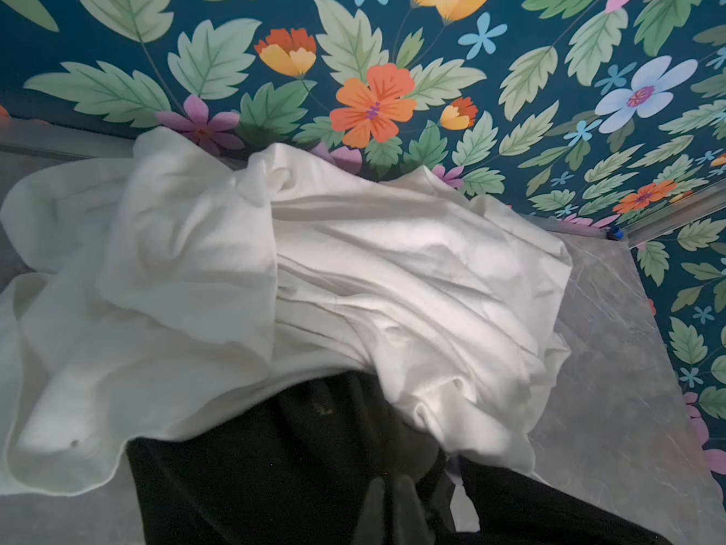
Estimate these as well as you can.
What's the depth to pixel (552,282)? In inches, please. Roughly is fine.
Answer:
approximately 11 inches
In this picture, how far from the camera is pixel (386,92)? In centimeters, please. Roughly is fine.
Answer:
approximately 30 centimeters
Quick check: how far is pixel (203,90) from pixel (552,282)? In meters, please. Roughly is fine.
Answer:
approximately 0.29 meters
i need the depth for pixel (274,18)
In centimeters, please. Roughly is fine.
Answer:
approximately 24 centimeters
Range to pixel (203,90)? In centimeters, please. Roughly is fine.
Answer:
approximately 28 centimeters
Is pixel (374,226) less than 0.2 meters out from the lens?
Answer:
nope
